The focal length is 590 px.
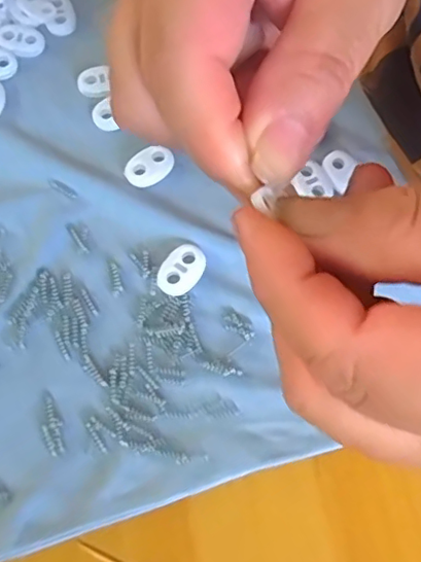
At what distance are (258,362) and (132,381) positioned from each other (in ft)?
0.158

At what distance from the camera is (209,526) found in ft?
0.732

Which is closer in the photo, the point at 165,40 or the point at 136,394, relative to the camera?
the point at 165,40

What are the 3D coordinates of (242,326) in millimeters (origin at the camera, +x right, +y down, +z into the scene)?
(12, 17, 234)

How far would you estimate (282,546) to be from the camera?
0.221 metres

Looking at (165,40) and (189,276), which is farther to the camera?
(189,276)

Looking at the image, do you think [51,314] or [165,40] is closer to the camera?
[165,40]

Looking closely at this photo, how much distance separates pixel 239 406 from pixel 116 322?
56 millimetres

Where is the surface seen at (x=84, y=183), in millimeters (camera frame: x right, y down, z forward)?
(-53, -42, 247)

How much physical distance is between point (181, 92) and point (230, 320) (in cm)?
12.2

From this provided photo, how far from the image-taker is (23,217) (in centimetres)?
24.4

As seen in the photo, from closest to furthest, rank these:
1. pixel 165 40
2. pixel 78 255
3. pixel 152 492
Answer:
pixel 165 40 → pixel 152 492 → pixel 78 255

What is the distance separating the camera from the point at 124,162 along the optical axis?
0.829 feet

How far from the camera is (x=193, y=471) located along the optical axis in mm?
218

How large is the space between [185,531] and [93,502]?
0.035 meters

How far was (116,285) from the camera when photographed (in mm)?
237

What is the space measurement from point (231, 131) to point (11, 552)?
16.0 centimetres

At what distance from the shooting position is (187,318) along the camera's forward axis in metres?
0.233

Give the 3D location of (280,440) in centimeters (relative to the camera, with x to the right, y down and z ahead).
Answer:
(2.5, 5.7, 22.3)

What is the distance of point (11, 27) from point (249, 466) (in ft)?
0.707

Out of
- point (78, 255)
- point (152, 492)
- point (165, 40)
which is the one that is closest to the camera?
point (165, 40)

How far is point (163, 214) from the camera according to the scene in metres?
0.244

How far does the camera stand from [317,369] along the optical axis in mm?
120
